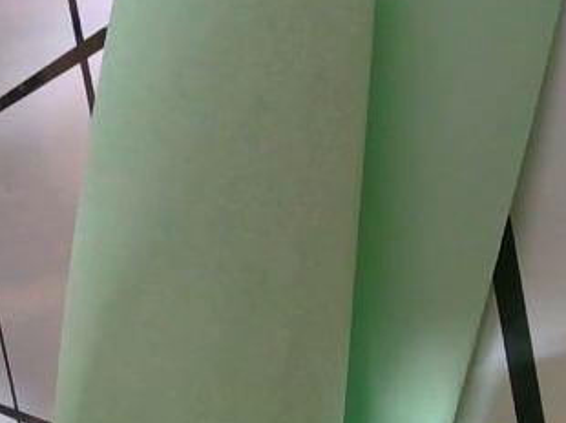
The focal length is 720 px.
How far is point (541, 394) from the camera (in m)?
0.088
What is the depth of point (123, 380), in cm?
9.1
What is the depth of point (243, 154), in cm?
8.6
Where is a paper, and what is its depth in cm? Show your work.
Pixel: (214, 298)
Edge pixels: (81, 211), (486, 289)
Apparent size = √((486 - 81)² + (289 - 211)²) = 412 px
True size ≈ 5.2 cm
Distance = focal length × true size / apparent size = 720 × 5.2 / 412 = 9.1 cm
